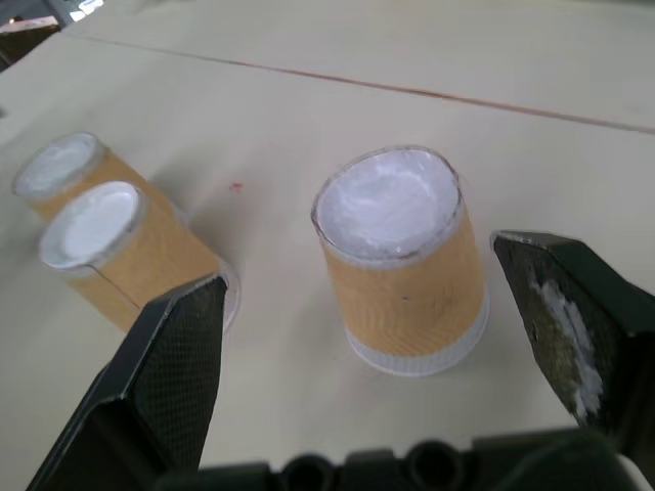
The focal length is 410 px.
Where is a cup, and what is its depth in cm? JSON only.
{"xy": [402, 267], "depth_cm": 13.6}
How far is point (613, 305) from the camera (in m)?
0.061
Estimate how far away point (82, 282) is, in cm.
18.1
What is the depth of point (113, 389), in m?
0.059
